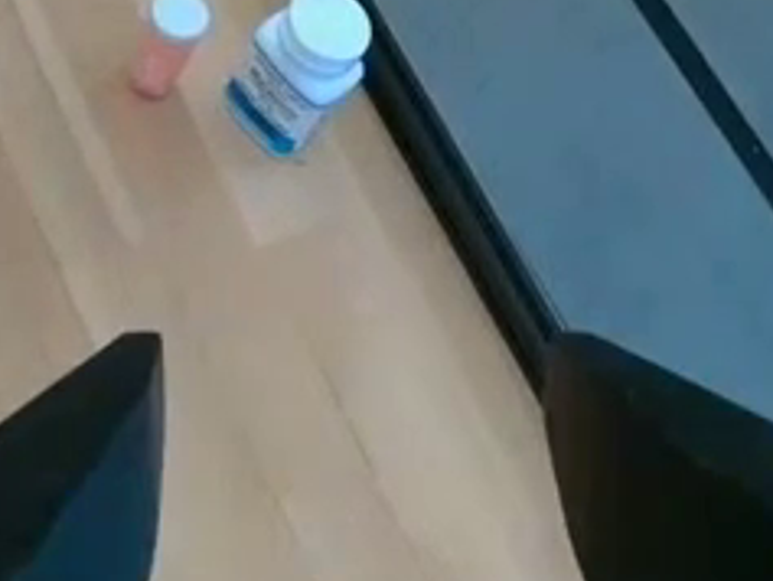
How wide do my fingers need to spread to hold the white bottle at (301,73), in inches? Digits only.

2.0

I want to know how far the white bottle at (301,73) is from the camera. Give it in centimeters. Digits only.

47.9

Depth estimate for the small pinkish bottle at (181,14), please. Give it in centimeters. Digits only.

47.8

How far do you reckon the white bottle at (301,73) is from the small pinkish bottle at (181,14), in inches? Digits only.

2.4

